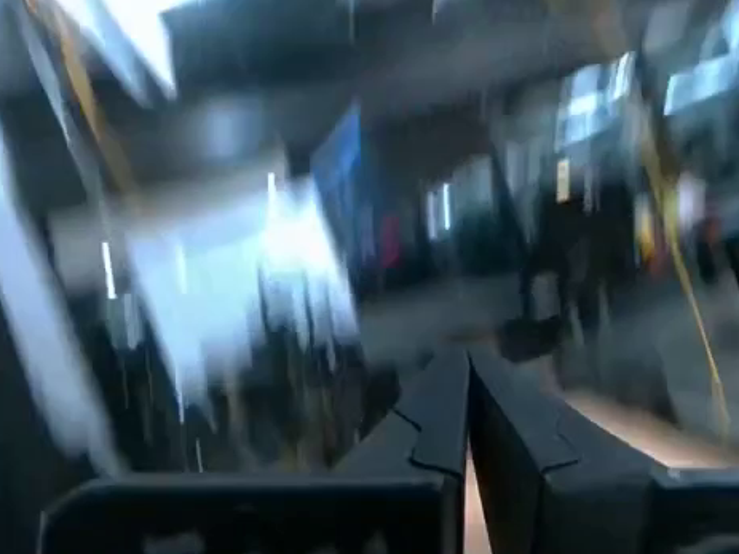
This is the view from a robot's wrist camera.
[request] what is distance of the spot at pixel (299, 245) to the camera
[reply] 3.515 m
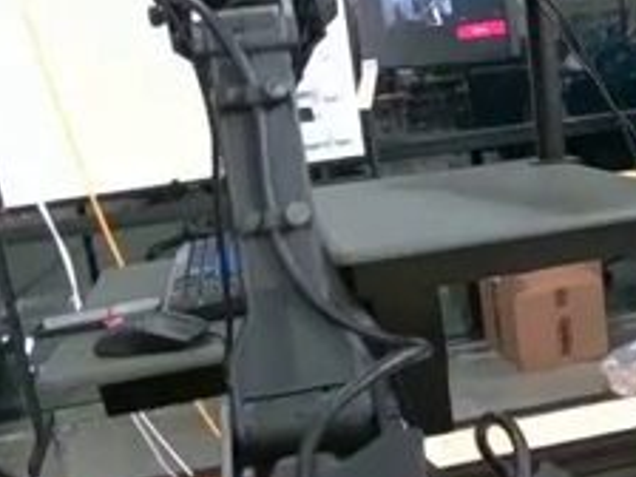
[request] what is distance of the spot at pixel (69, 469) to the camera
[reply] 3.150 m
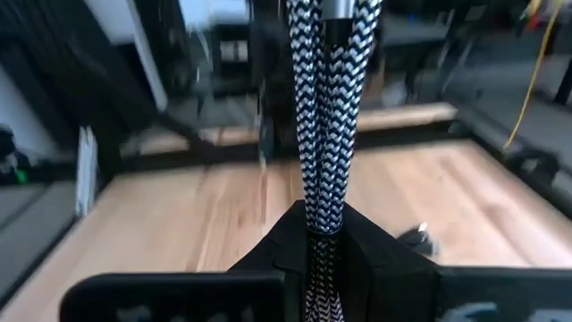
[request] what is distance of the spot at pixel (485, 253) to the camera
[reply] 0.352 m
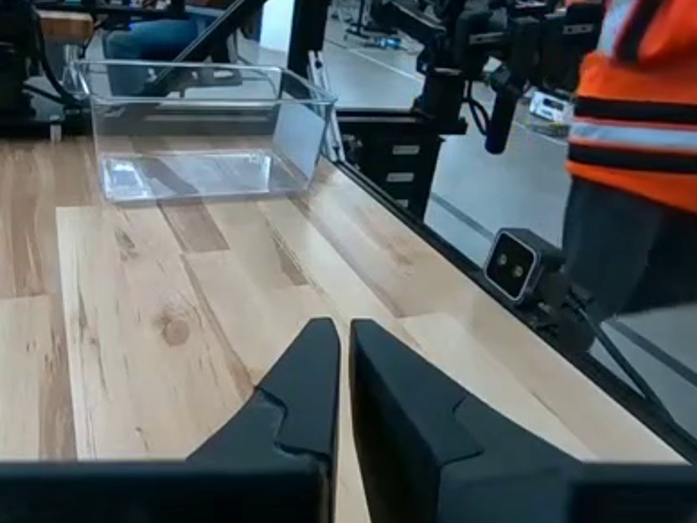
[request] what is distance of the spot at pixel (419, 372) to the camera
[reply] 0.083 m
